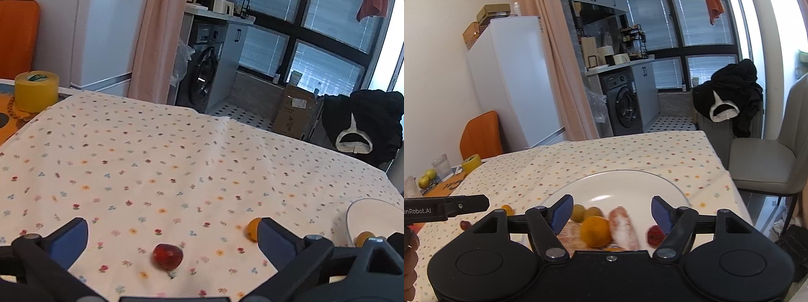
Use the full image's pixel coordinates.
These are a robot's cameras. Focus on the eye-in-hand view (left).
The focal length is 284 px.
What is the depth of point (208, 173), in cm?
37.4
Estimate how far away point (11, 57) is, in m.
0.832
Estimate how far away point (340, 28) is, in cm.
217.5
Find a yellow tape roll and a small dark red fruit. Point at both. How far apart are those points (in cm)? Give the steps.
Yellow tape roll: at (36, 90), depth ≈ 41.4 cm
Small dark red fruit: at (167, 256), depth ≈ 22.5 cm
Offset in the image plane ≈ 28.8 cm
Depth offset = 41.4 - 22.5 = 18.9 cm
Distance = √(offset in the image plane² + depth offset²) = √(28.8² + 18.9²) = 34.4 cm
